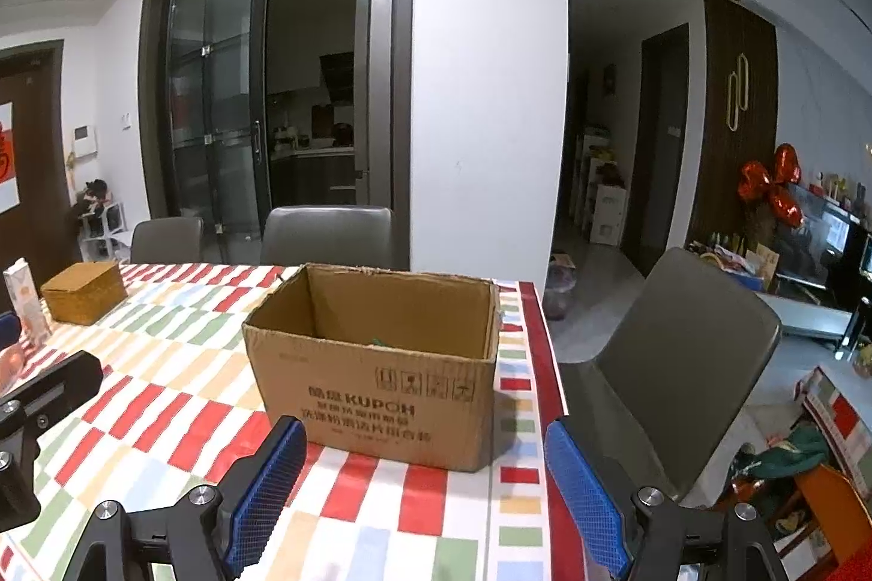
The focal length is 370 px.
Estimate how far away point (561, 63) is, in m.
1.085
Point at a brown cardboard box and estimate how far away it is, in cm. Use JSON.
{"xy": [382, 362], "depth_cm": 29.5}
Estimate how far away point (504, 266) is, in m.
1.552
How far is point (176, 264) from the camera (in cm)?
89.0
